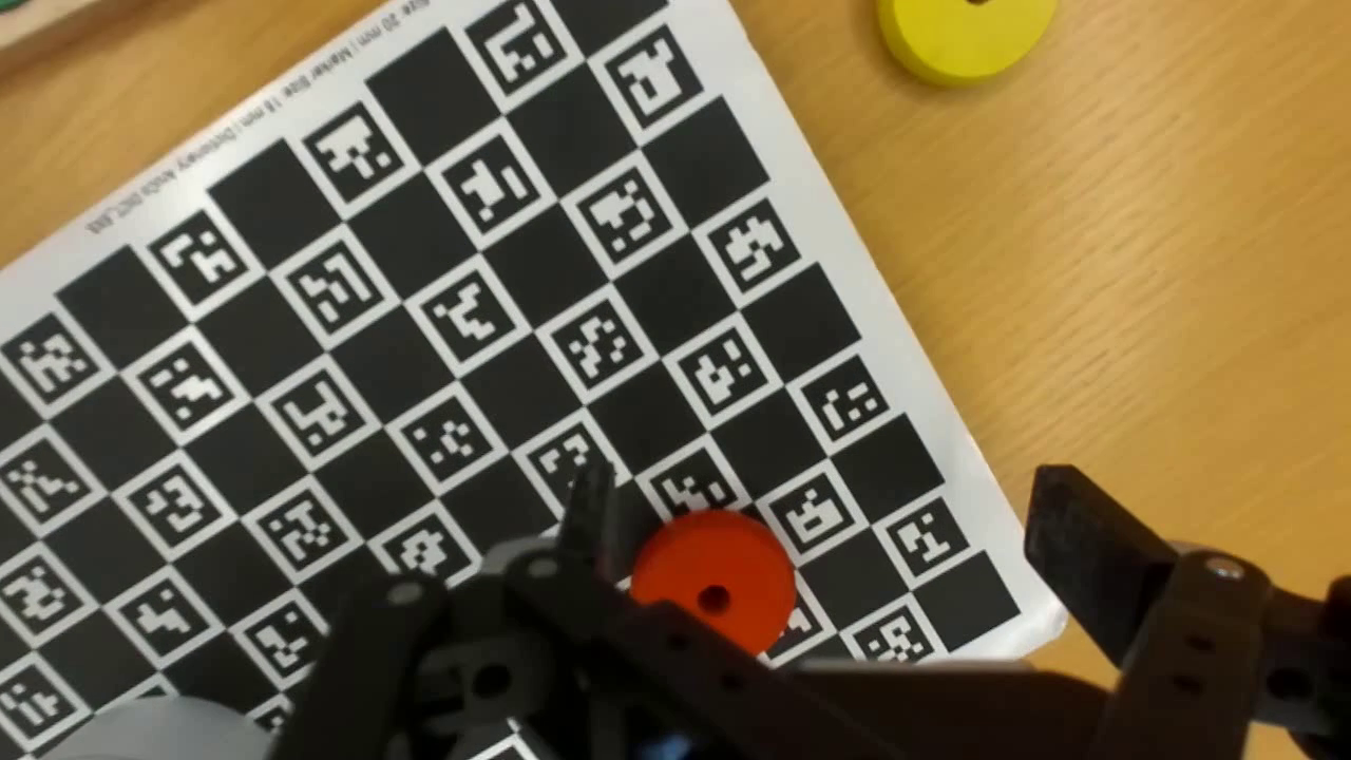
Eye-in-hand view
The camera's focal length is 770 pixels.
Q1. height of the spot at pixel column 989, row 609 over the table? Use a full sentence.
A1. The spot at pixel column 989, row 609 is 1.8 cm above the table.

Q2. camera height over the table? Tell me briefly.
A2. The camera is 17.7 cm above the table.

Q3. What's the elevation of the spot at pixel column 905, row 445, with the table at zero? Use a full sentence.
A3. The spot at pixel column 905, row 445 is 1.5 cm above the table.

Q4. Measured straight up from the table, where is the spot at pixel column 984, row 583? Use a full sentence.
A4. Relative to the table, the height of the spot at pixel column 984, row 583 is 1.8 cm.

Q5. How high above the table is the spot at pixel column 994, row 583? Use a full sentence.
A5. Relative to the table, the height of the spot at pixel column 994, row 583 is 1.8 cm.

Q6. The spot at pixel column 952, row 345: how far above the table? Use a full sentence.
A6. The spot at pixel column 952, row 345 is 0.0 cm above the table.

